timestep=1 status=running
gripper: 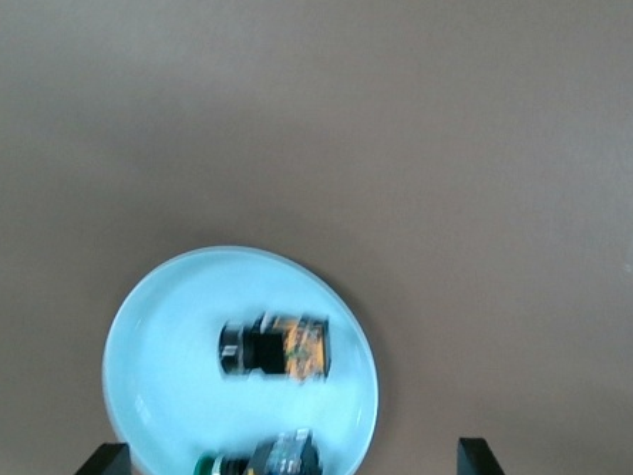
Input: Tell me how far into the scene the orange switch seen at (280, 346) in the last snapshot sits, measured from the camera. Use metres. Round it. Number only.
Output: 0.34
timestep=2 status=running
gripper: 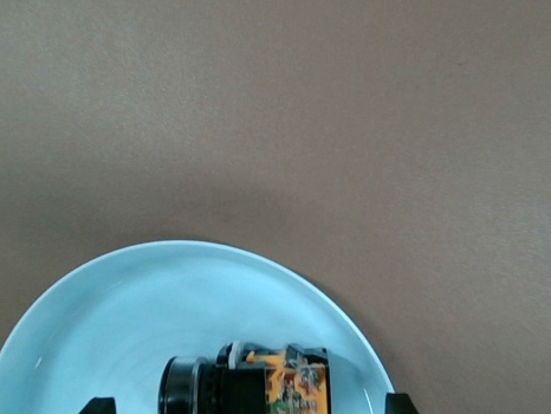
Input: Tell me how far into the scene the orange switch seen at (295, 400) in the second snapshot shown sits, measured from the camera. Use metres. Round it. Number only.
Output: 0.17
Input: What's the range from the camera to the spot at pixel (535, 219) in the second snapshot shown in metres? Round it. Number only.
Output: 0.19
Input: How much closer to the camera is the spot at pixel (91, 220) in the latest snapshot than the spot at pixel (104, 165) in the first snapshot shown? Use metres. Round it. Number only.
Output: 0.16
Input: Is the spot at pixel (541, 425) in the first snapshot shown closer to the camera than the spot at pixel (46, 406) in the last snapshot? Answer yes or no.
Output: No
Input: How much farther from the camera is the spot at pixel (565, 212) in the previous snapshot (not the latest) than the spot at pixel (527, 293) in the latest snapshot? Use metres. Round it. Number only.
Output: 0.13
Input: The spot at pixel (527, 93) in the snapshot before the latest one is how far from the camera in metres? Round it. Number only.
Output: 0.32
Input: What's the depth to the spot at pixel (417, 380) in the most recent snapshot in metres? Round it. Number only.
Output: 0.19
